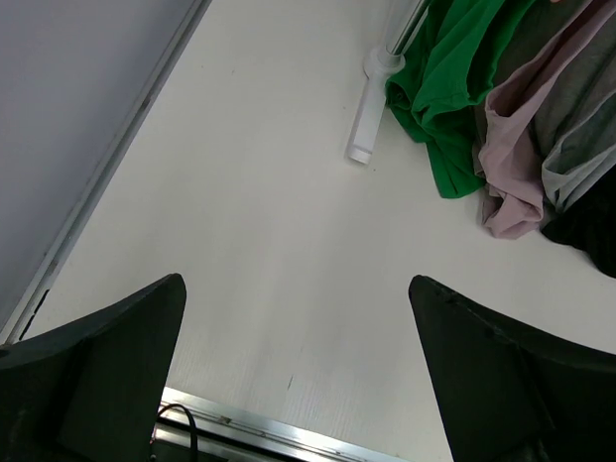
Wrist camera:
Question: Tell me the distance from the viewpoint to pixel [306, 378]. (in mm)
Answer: 432 mm

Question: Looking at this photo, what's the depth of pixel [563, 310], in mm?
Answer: 518 mm

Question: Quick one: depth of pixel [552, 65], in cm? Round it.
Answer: 36 cm

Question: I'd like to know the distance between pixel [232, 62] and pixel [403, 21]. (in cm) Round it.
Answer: 24 cm

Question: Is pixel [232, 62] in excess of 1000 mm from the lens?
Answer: no

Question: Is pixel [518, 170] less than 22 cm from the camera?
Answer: no

